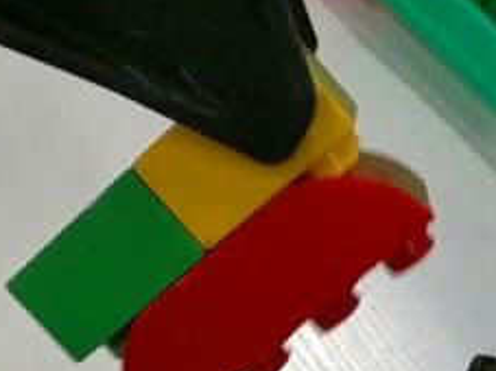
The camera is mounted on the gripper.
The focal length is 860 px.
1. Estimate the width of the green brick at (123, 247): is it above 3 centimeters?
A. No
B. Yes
A
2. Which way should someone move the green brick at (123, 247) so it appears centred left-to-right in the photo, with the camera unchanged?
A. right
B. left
A
